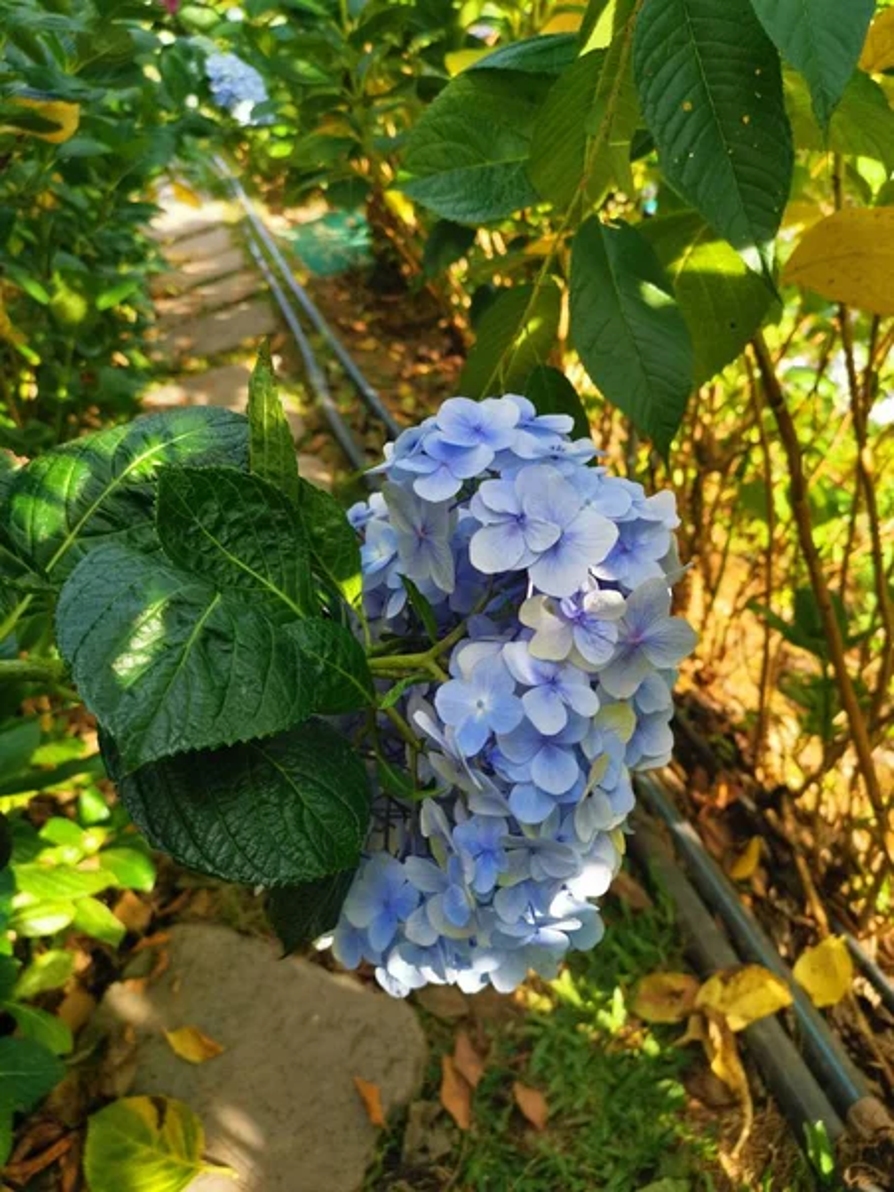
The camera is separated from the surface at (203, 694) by 55.1 centimeters.
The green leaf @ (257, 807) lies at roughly 58.2 centimeters from the camera.
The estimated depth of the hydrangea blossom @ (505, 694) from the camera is 58.9 centimeters.
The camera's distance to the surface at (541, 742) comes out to 59.6 centimeters.
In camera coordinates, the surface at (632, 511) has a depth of 60.7 centimeters.
